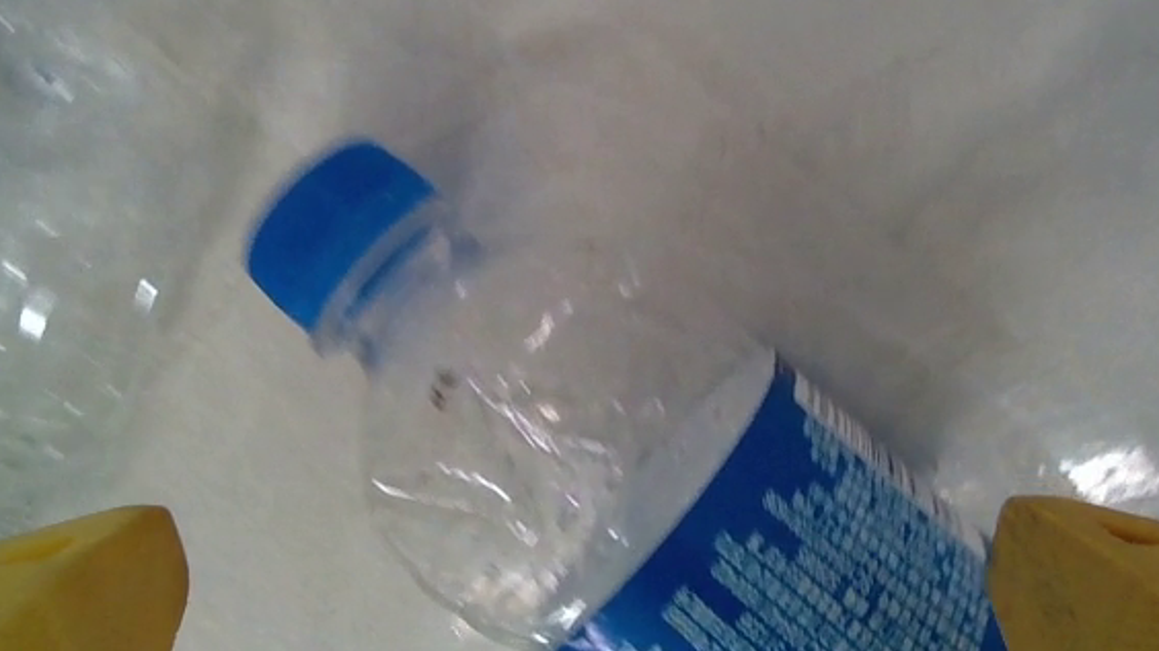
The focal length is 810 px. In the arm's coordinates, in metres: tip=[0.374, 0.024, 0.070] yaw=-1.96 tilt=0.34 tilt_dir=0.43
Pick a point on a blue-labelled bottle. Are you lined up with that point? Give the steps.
Blue-labelled bottle: pixel (746, 549)
Spot straight below the gripper: (592, 530)
Offset right in the image: about 0.018 m
Offset up in the image: about -0.002 m
Image right, in the arm's axes = (cos(yaw), sin(yaw)) = (cos(-1.96), sin(-1.96)) = (-0.379, -0.925)
Image up, in the arm's axes = (-sin(yaw), cos(yaw)) = (0.925, -0.379)
Move = offset right * image right + offset up * image up = 0.018 * (-0.379, -0.925) + (-0.002) * (0.925, -0.379) = (-0.009, -0.016) m
Target = tip + move = (0.374, 0.024) + (-0.009, -0.016) = (0.365, 0.008) m
Distance to move = sqrt((-0.009)^2 + (-0.016)^2) = 0.018 m
Lined up (within 0.02 m)? 0.018 < 0.02, so yes
